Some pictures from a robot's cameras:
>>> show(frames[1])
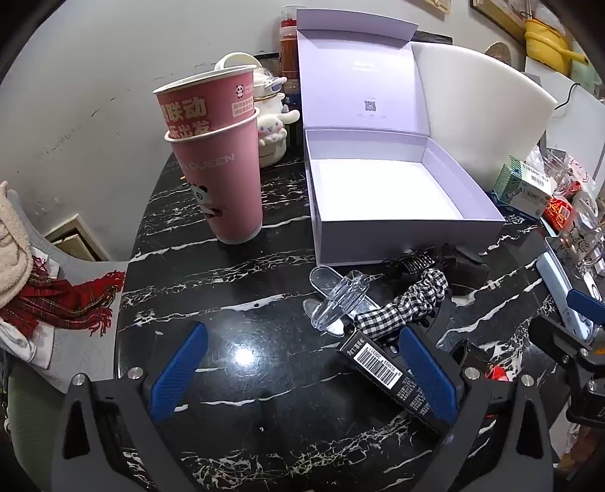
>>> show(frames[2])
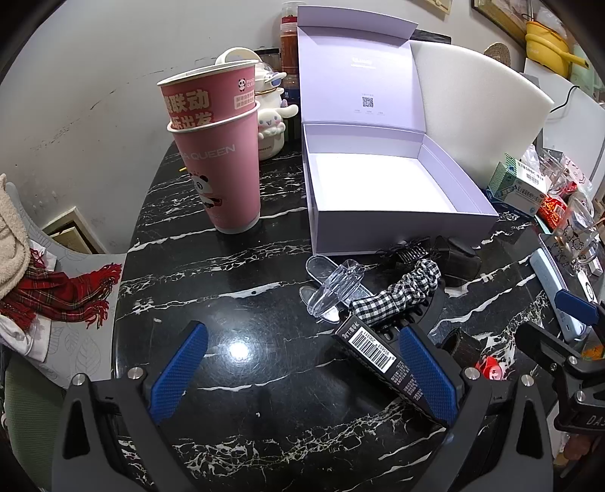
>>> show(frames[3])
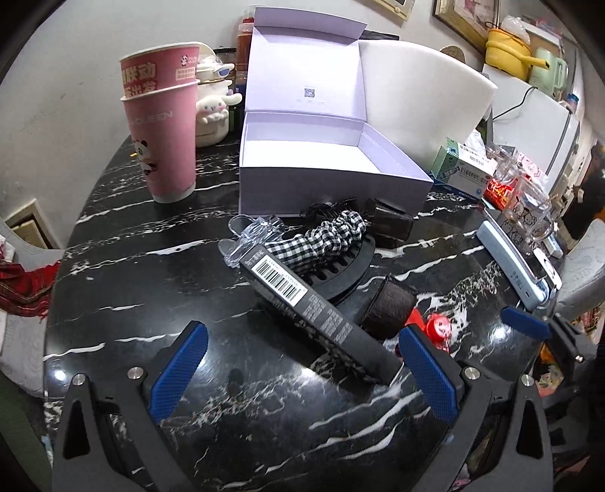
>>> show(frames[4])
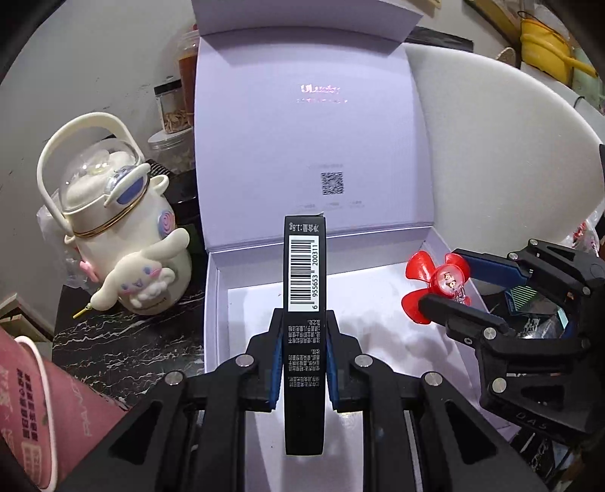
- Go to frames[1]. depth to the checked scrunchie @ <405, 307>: 15.7 cm.
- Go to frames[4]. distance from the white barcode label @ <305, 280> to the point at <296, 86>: 17.3 cm.
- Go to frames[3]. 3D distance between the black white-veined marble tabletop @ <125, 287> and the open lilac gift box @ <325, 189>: 21.1 cm.
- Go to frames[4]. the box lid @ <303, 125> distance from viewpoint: 17.3 cm.
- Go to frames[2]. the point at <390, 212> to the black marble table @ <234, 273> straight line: 15.9 cm.
